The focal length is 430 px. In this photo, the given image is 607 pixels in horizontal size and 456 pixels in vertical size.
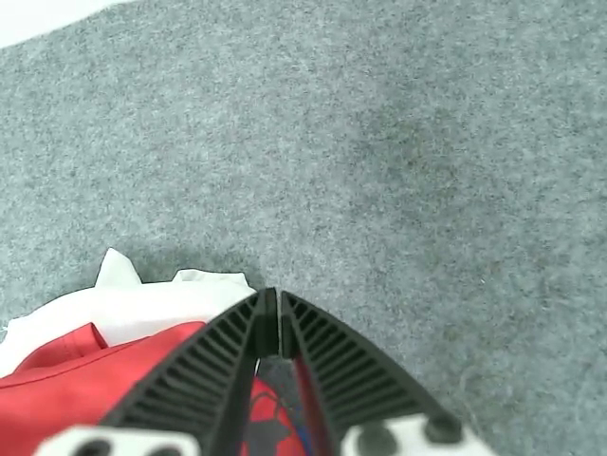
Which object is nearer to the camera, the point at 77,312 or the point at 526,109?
the point at 77,312

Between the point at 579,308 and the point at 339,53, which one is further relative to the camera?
the point at 339,53

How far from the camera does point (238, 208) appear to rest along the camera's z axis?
0.316m

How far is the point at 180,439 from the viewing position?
2.75 inches

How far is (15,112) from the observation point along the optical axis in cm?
35.1

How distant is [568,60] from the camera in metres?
0.303

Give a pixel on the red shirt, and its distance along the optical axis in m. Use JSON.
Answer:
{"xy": [95, 379], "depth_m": 0.214}

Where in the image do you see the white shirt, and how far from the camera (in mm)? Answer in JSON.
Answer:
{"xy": [160, 300], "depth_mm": 256}

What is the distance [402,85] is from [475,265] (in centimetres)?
13.9

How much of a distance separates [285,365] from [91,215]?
0.185m

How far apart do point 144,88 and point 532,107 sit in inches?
11.39

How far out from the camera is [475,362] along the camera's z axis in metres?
0.281

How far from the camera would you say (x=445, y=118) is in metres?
0.307

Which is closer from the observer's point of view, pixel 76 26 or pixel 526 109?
pixel 526 109

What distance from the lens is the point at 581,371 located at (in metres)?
0.272

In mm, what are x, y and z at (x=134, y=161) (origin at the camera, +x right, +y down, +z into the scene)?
(-129, -52, 331)

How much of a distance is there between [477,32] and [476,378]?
243 mm

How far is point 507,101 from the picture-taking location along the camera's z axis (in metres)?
0.304

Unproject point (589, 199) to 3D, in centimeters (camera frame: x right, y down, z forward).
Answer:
(19.3, -1.9, 28.8)
